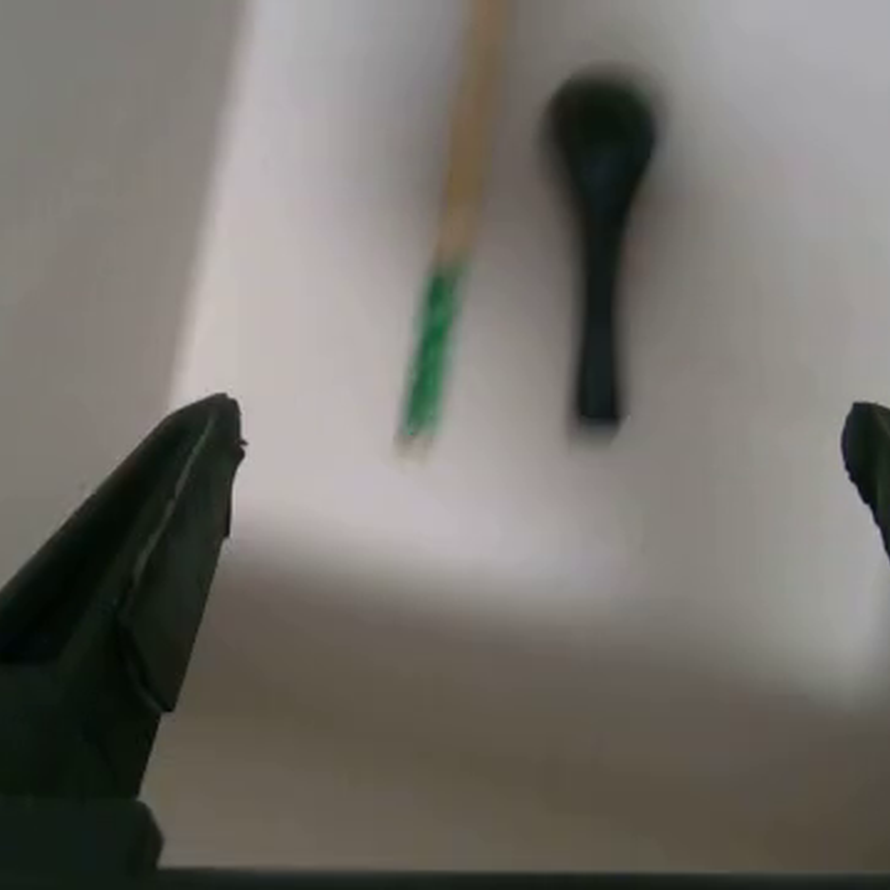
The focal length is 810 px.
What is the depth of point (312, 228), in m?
0.338
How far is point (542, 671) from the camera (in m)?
0.326
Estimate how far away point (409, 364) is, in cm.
33.3
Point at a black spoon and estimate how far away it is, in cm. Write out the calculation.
Position in the image: (599, 112)
Edge pixels: (601, 75), (601, 426)
Apparent size = 426 - 75 = 351 px
True size ~ 14.0 cm
Depth = focal length * true size / apparent size = 810 * 14.0 / 351 = 32.3 cm
